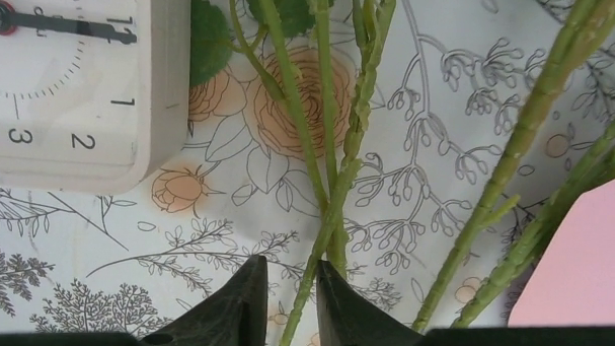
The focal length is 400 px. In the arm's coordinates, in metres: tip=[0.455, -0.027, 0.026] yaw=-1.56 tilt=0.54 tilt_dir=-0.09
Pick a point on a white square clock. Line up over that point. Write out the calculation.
White square clock: pixel (58, 74)
Going straight down, the gripper lands at: (288, 251)
Error right in the image ~ -0.062 m
Error up in the image ~ 0.069 m
Image right, in the arm's axes = (cos(yaw), sin(yaw)) = (cos(-1.56), sin(-1.56)) = (0.011, -1.000)
Image up, in the arm's axes = (-sin(yaw), cos(yaw)) = (1.000, 0.011)
Move = error right * image right + error up * image up = -0.062 * (0.011, -1.000) + 0.069 * (1.000, 0.011) = (0.068, 0.063) m
Target = tip + move = (0.455, -0.027) + (0.068, 0.063) = (0.523, 0.036) m
Length of the move = sqrt(0.068**2 + 0.063**2) = 0.093 m
Lined up already (within 0.02 m)? 0.093 >= 0.02, so no
